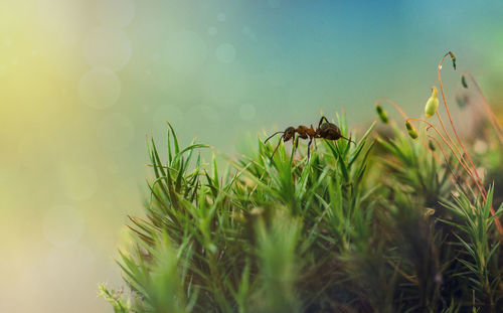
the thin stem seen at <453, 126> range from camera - 5.9cm.
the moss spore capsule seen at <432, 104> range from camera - 5.9cm.
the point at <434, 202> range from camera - 6.0cm.
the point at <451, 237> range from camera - 5.7cm.
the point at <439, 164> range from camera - 6.4cm.
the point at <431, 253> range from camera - 5.3cm.
